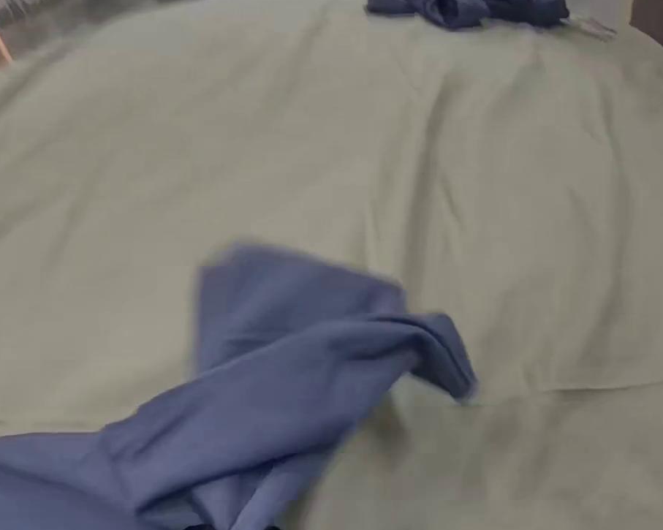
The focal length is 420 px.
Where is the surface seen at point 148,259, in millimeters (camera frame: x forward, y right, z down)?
(221, -102, -6)

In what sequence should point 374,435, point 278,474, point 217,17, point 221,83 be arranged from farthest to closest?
1. point 217,17
2. point 221,83
3. point 374,435
4. point 278,474

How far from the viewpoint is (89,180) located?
0.280m

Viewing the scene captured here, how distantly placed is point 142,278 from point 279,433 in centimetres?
14.5

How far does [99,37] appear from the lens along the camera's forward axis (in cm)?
57.9

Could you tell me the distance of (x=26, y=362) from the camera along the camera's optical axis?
0.578 ft

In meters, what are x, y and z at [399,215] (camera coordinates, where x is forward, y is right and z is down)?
(0.240, 0.039, -0.029)

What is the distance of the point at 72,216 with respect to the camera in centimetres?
25.3

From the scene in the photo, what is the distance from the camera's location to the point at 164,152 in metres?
0.295

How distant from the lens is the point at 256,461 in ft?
0.335

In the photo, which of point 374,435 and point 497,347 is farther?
point 497,347

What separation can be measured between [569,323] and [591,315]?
0.060 feet

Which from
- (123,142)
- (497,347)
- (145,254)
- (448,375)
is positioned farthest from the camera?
(123,142)

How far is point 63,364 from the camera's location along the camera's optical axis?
0.176 m

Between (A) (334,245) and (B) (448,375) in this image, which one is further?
(A) (334,245)

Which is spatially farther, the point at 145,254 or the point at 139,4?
the point at 139,4

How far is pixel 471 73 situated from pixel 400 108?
0.122 m

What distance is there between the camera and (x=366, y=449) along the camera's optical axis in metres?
0.154

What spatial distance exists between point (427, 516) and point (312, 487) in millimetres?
47

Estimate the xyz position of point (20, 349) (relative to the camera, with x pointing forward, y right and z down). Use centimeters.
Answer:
(18.2, -17.1, 4.0)

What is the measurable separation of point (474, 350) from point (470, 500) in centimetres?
6.7

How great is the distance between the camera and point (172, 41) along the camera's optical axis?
48.9 cm

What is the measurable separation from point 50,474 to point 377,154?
261 mm
